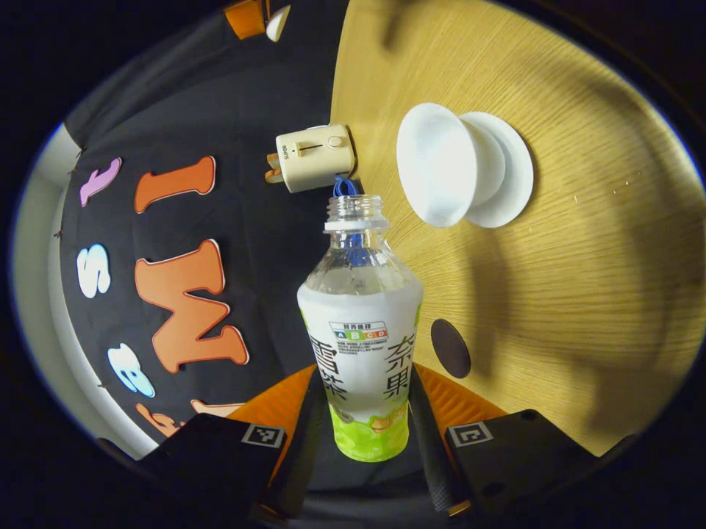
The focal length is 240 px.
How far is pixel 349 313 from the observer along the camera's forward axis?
8.5 centimetres

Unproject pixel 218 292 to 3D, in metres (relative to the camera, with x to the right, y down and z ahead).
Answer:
(-0.338, 0.079, 0.519)

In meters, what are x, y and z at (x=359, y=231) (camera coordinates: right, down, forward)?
(0.003, -0.016, 0.099)

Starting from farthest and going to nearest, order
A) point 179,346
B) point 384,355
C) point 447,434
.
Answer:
1. point 179,346
2. point 384,355
3. point 447,434

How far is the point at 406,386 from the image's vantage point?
108 millimetres

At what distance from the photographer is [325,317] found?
0.088m

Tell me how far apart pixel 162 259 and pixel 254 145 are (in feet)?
1.425

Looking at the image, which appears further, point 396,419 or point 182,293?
point 182,293

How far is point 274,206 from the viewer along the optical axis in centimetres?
57.8

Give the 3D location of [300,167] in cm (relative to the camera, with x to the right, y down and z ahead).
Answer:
(-10.2, -21.3, 41.0)

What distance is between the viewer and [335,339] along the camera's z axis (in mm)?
90

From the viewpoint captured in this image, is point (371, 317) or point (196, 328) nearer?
point (371, 317)

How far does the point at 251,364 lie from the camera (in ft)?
1.704

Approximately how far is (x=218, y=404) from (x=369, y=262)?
718mm

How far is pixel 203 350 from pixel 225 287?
20.7cm

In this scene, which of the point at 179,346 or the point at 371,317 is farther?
the point at 179,346

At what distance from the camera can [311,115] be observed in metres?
0.535

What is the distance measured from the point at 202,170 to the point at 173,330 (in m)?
0.502

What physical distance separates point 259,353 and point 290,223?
390mm

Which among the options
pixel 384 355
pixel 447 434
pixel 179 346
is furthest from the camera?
pixel 179 346

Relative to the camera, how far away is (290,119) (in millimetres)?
524

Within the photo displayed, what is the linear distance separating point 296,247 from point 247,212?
172 millimetres

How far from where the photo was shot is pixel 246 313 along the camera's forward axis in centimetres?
53.3
